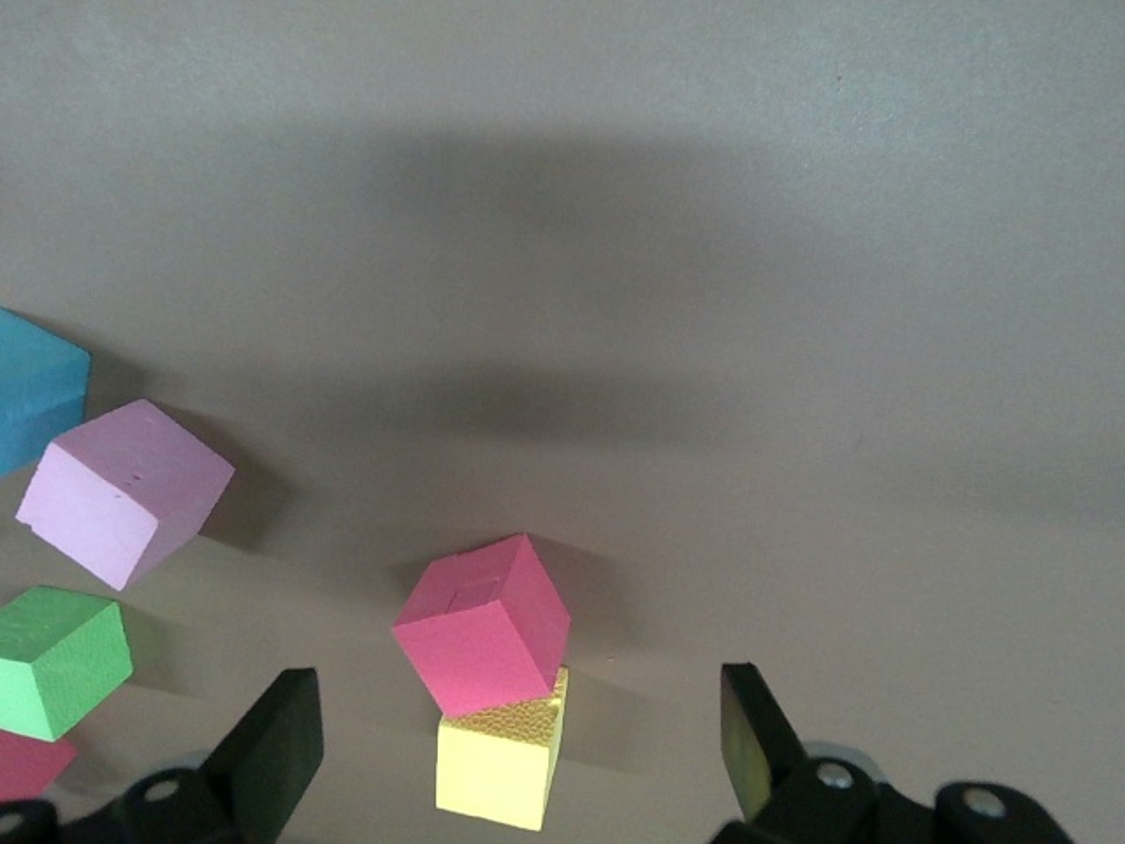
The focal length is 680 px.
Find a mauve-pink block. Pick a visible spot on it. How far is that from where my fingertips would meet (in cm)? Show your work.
Where the fingertips would meet: at (521, 672), depth ≈ 16.4 cm
Mauve-pink block: at (482, 625), depth ≈ 31.3 cm
Forward = object depth - fingertip depth = 31.3 - 16.4 = 14.9 cm
Right of the fingertips ≈ -2.8 cm
Down from the fingertips ≈ 3.2 cm
Total distance = √(forward² + right² + down²) = √(14.9² + (-2.8)² + 3.2²) = 15.5 cm
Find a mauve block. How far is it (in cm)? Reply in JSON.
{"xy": [127, 484], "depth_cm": 32.6}
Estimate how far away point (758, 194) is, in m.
0.28
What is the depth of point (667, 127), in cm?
27.4
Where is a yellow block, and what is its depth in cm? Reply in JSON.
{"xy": [498, 755], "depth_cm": 34.5}
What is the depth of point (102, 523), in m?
0.33
